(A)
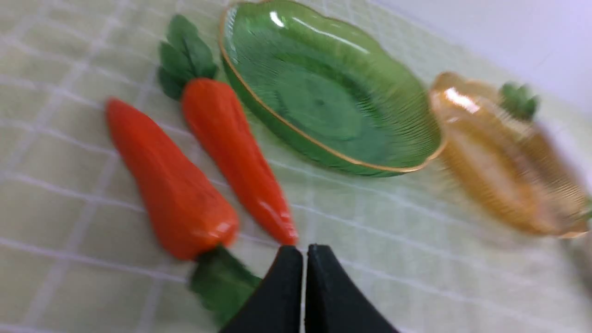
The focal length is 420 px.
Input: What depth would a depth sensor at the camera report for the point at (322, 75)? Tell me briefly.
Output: The depth at the point at (322, 75) is 46.6cm.
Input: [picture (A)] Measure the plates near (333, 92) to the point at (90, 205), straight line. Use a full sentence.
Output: Taking depth into account, the plates near (333, 92) and the point at (90, 205) are 29.0cm apart.
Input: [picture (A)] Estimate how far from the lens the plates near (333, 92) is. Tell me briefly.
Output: Measured from the camera, the plates near (333, 92) are 45.4cm away.
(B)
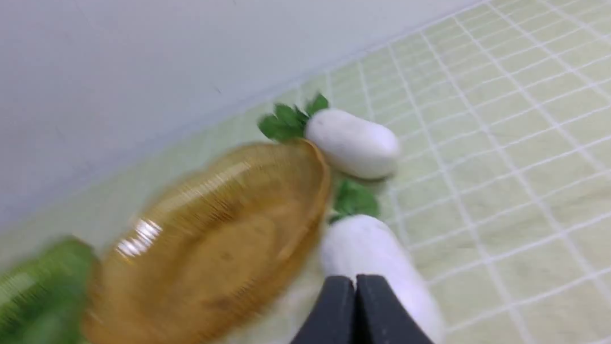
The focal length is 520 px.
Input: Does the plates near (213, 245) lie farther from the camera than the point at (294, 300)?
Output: Yes.
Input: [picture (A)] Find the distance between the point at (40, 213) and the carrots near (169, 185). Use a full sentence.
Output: In the real scene, the point at (40, 213) and the carrots near (169, 185) are separated by 6.4cm, point to point.
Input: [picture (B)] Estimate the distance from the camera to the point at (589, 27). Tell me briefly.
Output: The camera is separated from the point at (589, 27) by 52.7cm.
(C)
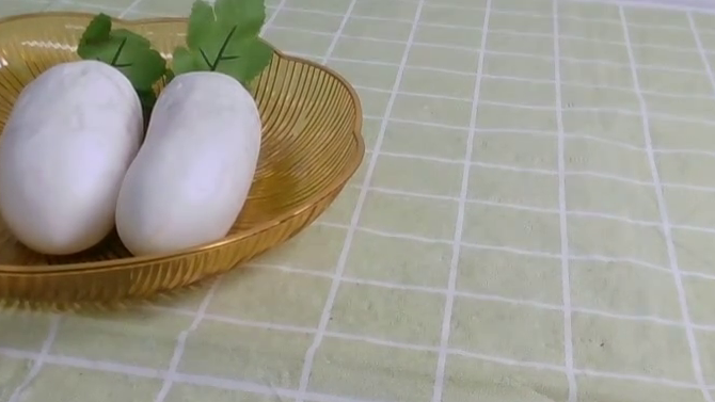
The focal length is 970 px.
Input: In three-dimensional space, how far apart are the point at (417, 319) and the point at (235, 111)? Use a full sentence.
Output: A string stretched from the point at (417, 319) to the point at (235, 111) would measure 12.2cm.
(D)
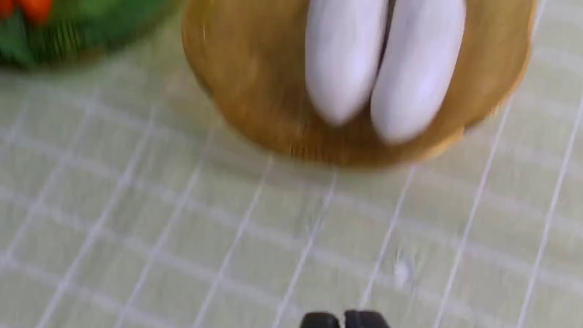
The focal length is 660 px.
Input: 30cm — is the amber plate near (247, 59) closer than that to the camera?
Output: No.
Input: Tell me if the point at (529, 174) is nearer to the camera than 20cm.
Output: No.
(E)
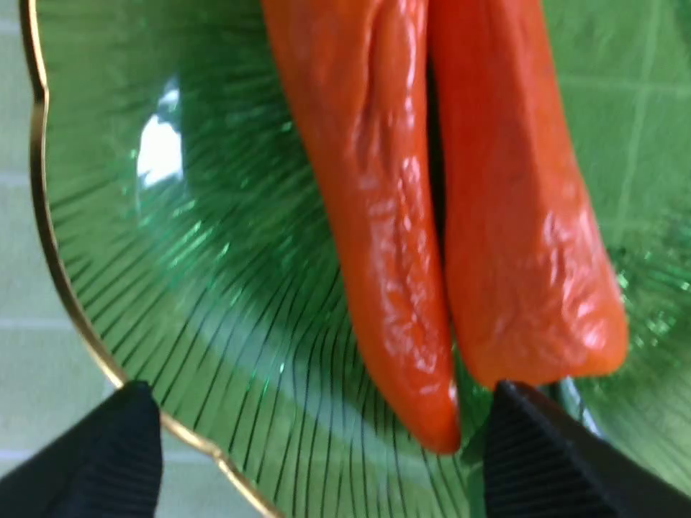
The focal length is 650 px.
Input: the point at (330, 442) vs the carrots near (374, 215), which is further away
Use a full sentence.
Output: Out of the point at (330, 442) and the carrots near (374, 215), the one further from the camera is the point at (330, 442).
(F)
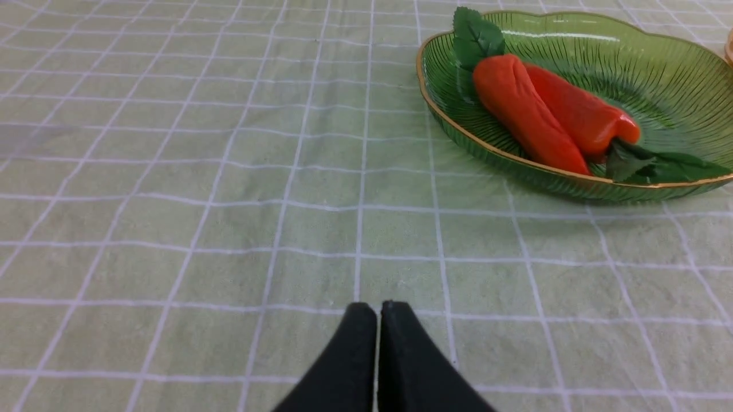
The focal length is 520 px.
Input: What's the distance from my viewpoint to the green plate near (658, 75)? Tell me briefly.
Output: The depth of the green plate near (658, 75) is 43.3cm.
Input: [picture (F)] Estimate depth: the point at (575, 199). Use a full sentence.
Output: Judging by eye, the point at (575, 199) is 33.2cm from the camera.
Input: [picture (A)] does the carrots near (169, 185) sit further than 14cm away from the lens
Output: Yes.
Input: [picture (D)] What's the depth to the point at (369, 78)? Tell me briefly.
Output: The depth of the point at (369, 78) is 43.8cm.
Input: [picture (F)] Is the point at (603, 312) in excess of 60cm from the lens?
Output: No.
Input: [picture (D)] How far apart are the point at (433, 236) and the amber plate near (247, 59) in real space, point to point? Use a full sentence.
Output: The distance separating the point at (433, 236) and the amber plate near (247, 59) is roughly 18.2cm.
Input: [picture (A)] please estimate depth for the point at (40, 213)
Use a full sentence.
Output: The distance between the lens and the point at (40, 213) is 21.4cm.
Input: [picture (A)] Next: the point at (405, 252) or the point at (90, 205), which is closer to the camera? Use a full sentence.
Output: Comparing the point at (405, 252) and the point at (90, 205), the smaller distance from the camera belongs to the point at (90, 205).
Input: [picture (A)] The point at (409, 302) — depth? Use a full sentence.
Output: The point at (409, 302) has a depth from the camera of 31.0cm.
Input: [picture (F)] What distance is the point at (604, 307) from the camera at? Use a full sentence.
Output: From where the picture was taken, the point at (604, 307) is about 27.0cm away.
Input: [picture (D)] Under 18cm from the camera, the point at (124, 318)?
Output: No.
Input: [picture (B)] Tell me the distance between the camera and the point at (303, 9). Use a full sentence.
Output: The z-distance from the camera to the point at (303, 9) is 74.1cm.
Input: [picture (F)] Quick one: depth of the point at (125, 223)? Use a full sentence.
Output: The distance from the camera to the point at (125, 223) comes out to 30.4cm.
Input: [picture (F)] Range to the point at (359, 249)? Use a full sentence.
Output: The z-distance from the camera to the point at (359, 249) is 29.5cm.
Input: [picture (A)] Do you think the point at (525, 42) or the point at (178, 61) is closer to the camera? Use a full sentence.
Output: In the comparison between the point at (525, 42) and the point at (178, 61), the closer to the camera is the point at (178, 61).
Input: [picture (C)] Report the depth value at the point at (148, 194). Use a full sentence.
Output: The point at (148, 194) has a depth from the camera of 37.7cm.
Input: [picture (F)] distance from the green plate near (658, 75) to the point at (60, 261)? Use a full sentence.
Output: The segment joining the green plate near (658, 75) and the point at (60, 261) has a length of 45.8cm.
